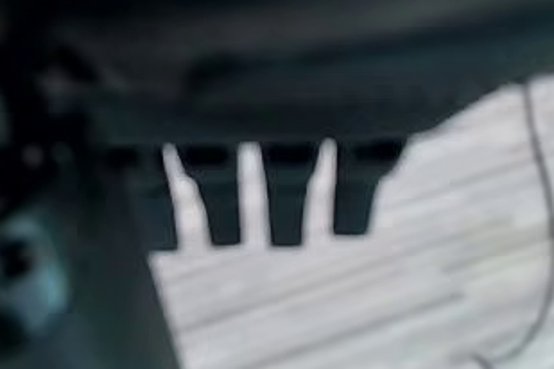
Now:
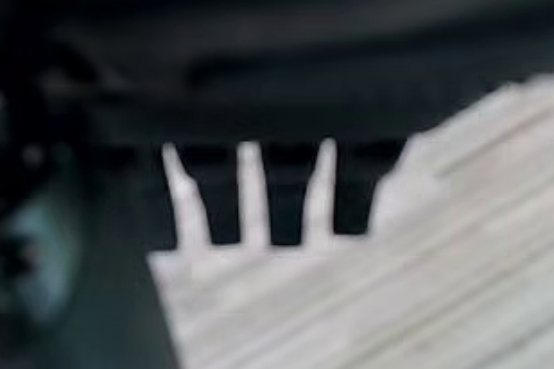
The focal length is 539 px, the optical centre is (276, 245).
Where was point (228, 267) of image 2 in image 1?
hidden
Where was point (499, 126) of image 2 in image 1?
hidden
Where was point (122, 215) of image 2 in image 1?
on the gripper
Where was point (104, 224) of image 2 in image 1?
on the gripper
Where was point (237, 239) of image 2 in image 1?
on the gripper
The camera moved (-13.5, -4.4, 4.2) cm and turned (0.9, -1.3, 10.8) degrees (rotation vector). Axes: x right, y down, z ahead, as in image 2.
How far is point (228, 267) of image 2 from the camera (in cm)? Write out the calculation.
Match in image 1: hidden, so can't triangulate
Estimated depth ≈ 70.1 cm
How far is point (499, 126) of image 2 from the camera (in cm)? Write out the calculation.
Match in image 1: hidden, so can't triangulate
Estimated depth ≈ 74.0 cm
